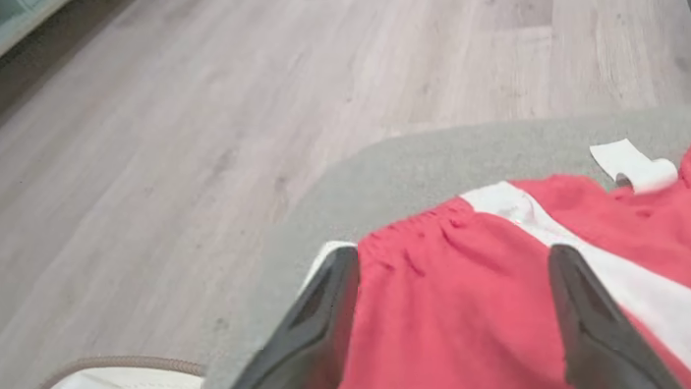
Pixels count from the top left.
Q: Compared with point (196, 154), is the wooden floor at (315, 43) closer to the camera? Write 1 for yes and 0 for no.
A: 0
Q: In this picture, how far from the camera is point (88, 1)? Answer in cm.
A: Roughly 214.3 cm.
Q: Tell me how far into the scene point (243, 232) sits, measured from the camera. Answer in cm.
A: Its depth is about 91.6 cm.
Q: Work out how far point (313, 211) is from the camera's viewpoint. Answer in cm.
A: Somewhere near 32.6 cm.
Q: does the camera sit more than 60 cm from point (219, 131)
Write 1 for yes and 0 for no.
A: 1
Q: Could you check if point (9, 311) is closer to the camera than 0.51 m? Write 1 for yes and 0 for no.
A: 0
